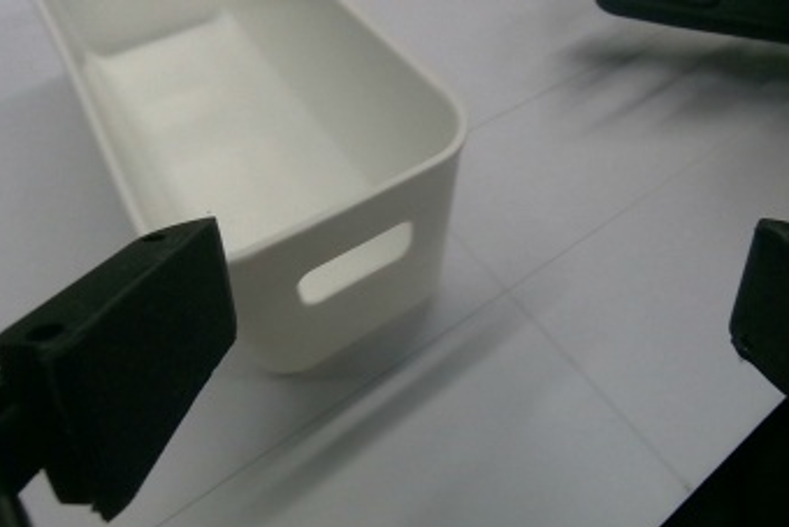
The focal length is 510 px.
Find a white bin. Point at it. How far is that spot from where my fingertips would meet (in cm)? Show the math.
Where the fingertips would meet: at (472, 257), depth ≈ 10.8 cm
White bin: at (274, 126), depth ≈ 27.9 cm
Forward = object depth − fingertip depth = 27.9 − 10.8 = 17.1 cm
Right of the fingertips ≈ -10.2 cm
Down from the fingertips ≈ -8.0 cm
Distance = √(forward² + right² + down²) = √(17.1² + (-10.2)² + (-8.0)²) = 21.5 cm
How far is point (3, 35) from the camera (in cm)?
31.6
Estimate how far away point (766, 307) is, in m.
0.082
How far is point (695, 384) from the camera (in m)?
0.211
